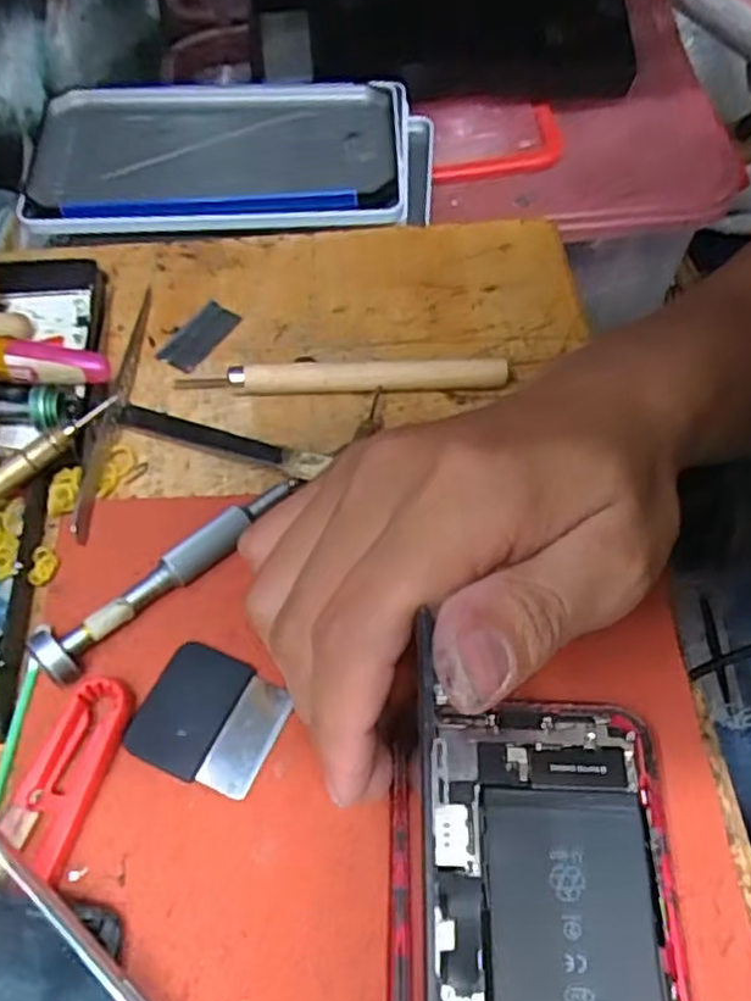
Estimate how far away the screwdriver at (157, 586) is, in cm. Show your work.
Edges: (48, 677), (292, 480)
True span across the view ≈ 10.3 cm
Span in the image = √((292 - 48)² + (677 - 480)²) = 314 px
Focal length ≈ 750 px
Depth = focal length · true span / span in the image = 750 · 10.3 / 314 = 24.6 cm
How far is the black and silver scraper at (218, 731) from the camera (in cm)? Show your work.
Edges: (148, 691), (269, 755)
True span across the view ≈ 4.1 cm
Span in the image = √((269 - 148)² + (755 - 691)²) = 137 px
Depth = focal length · true span / span in the image = 750 · 4.1 / 137 = 22.4 cm
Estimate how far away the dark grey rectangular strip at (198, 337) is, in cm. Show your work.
Edges: (226, 308), (169, 366)
True span across the view ≈ 3.4 cm
Span in the image = √((226 - 169)² + (366 - 308)²) = 81 px
Depth = focal length · true span / span in the image = 750 · 3.4 / 81 = 31.5 cm
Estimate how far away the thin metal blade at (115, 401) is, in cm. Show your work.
Edges: (149, 287), (73, 537)
True span across the view ≈ 10.0 cm
Span in the image = √((149 - 73)² + (537 - 287)²) = 261 px
Depth = focal length · true span / span in the image = 750 · 10.0 / 261 = 28.7 cm
